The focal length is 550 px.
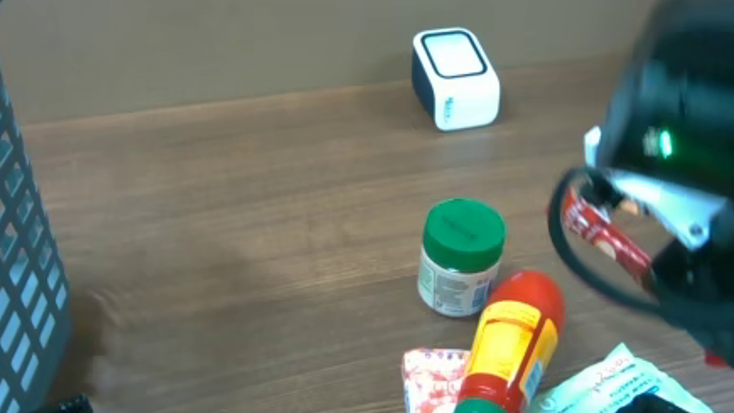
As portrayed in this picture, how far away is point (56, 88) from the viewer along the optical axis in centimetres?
71.3

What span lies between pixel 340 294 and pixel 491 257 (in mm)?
144

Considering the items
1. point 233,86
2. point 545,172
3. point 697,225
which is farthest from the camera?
point 233,86

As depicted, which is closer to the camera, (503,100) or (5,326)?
(5,326)

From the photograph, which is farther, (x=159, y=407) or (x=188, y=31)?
(x=188, y=31)

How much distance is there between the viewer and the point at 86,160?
0.66 m

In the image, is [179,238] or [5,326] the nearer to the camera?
[5,326]

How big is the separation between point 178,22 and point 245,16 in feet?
0.28

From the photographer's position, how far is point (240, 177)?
0.64 metres

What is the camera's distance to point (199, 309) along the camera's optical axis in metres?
0.48

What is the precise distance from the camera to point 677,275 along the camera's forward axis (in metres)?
0.27

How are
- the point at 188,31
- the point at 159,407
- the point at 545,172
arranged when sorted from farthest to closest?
the point at 188,31, the point at 545,172, the point at 159,407

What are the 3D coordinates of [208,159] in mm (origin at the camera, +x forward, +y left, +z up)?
(662, 191, 57)

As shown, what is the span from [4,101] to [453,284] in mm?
342

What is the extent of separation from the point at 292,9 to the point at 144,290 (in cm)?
41.8

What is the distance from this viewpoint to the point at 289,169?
2.121ft

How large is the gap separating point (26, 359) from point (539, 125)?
2.036ft

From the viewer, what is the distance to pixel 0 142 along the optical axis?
0.34 m

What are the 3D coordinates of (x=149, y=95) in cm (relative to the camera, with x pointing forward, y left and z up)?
(74.6, 29.6, 15.1)

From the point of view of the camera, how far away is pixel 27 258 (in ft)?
1.20

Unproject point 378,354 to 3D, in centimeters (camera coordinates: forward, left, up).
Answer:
(44.6, -1.0, -12.2)

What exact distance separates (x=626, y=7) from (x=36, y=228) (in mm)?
843

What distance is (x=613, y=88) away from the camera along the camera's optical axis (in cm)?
80.5
